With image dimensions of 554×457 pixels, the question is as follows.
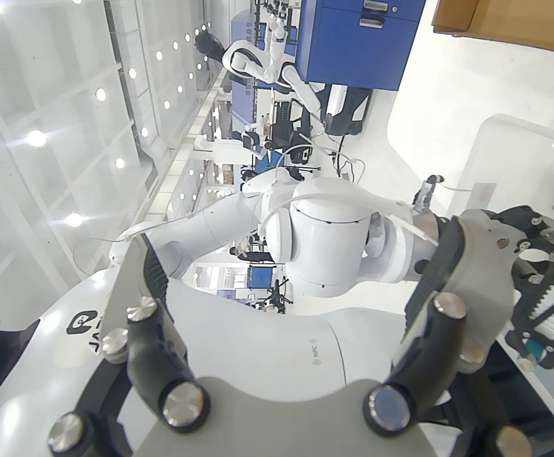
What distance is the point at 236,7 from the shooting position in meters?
5.256

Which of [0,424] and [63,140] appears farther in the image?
[63,140]

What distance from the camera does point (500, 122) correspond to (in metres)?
0.333

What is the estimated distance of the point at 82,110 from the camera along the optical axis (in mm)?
3596

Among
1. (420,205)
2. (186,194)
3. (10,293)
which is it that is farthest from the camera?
(186,194)

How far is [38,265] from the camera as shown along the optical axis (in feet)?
10.768

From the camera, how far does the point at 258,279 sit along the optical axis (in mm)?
4221

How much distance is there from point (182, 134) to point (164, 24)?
2003 mm

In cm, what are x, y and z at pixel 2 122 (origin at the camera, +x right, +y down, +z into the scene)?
(-271.7, -107.4, 273.0)

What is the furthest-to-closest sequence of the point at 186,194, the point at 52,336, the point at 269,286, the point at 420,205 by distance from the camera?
1. the point at 186,194
2. the point at 269,286
3. the point at 52,336
4. the point at 420,205

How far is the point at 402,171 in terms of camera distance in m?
1.765

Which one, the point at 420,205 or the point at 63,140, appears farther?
the point at 63,140

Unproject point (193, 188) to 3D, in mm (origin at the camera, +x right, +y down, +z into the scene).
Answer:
(-1635, -815, 5222)

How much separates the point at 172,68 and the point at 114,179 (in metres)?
2.701

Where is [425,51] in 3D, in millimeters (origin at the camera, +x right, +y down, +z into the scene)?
(311, -371, 493)

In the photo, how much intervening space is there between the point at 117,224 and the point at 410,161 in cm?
482.9

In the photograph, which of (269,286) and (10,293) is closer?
(10,293)

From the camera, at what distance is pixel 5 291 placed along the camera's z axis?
2.983 m

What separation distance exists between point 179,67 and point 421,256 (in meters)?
6.653

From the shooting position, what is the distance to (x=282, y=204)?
0.227m

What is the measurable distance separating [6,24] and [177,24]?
3.363 meters

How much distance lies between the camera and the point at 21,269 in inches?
122.16

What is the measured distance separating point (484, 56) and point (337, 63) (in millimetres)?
912
